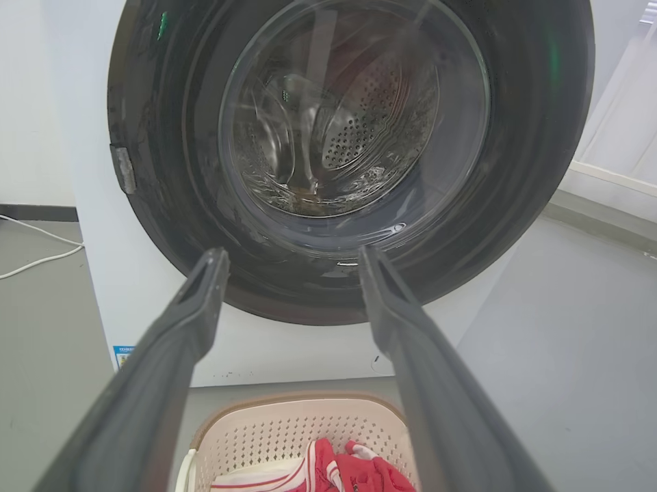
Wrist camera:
Camera-to-surface at (134, 259) range?
1) 90cm
2) 41cm
3) 195cm
=> 2
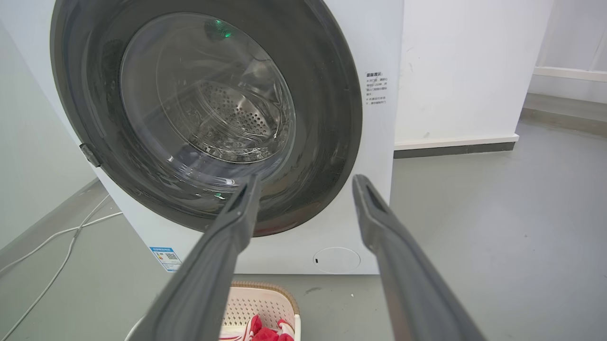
Camera-to-basket located at (258, 302) range?
1) 27cm
2) 14cm
3) 103cm
4) 53cm
=> 4
